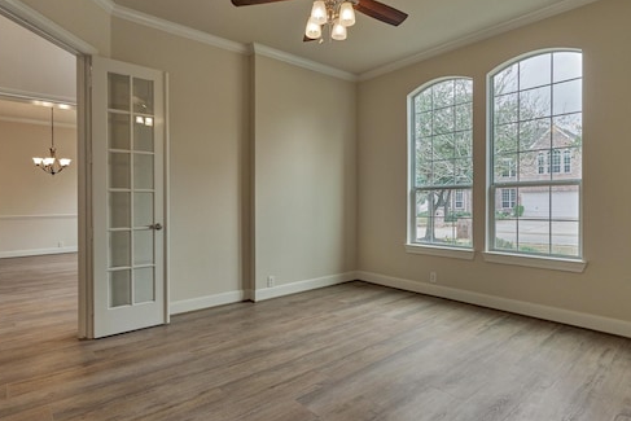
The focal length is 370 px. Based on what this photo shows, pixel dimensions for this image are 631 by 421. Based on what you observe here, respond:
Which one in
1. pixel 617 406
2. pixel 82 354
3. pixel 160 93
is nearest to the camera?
pixel 617 406

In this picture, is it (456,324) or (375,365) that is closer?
(375,365)

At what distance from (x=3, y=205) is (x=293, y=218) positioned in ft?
23.1

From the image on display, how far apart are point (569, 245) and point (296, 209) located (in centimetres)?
297

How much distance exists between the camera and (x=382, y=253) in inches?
206

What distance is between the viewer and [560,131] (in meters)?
3.62

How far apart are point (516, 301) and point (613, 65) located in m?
2.36

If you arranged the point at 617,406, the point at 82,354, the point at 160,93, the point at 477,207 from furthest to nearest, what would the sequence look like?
the point at 477,207, the point at 160,93, the point at 82,354, the point at 617,406

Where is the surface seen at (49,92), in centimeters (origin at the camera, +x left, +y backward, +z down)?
(394, -543, -175)

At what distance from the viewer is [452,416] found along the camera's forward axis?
2106mm

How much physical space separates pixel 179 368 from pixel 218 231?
5.87 feet

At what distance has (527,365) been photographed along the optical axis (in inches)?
107

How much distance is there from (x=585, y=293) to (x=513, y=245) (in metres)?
0.76

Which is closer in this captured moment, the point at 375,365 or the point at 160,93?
the point at 375,365

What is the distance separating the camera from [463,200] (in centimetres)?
444

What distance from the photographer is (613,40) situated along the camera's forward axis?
322 cm

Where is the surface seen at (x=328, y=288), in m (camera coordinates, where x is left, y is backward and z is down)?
(-0.18, -5.06, 1.05)

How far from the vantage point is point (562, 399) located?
7.47 ft

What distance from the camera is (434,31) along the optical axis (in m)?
4.01

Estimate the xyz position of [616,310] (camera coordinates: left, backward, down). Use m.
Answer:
(-2.62, -3.28, 0.87)

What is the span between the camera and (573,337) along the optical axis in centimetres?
325

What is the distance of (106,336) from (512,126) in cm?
447

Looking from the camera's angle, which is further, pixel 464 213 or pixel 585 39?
pixel 464 213
